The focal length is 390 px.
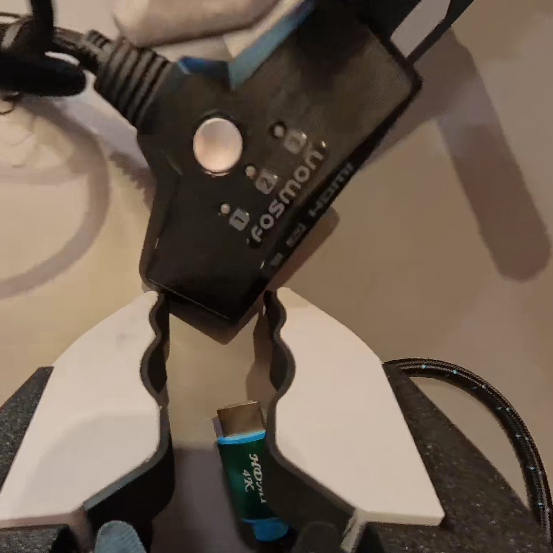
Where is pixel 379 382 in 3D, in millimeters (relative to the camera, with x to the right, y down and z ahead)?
(22, 25, 90)

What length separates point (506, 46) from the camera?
0.788 feet

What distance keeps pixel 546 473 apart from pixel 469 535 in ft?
0.49

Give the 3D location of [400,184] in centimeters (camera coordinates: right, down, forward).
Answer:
(5.4, -3.9, 19.4)

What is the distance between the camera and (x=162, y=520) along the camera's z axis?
0.396 ft

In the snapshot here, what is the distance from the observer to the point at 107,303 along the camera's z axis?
0.14 m

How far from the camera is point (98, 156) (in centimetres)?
15.1

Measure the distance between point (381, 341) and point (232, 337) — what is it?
6.3cm

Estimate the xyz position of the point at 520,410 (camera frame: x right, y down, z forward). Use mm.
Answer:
(103, 60, 180)

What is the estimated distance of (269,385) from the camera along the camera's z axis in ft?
0.48

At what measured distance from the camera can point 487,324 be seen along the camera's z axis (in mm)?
187

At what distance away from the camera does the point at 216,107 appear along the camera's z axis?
0.10 meters

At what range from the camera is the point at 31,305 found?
12.7cm

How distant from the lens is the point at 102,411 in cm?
7.3
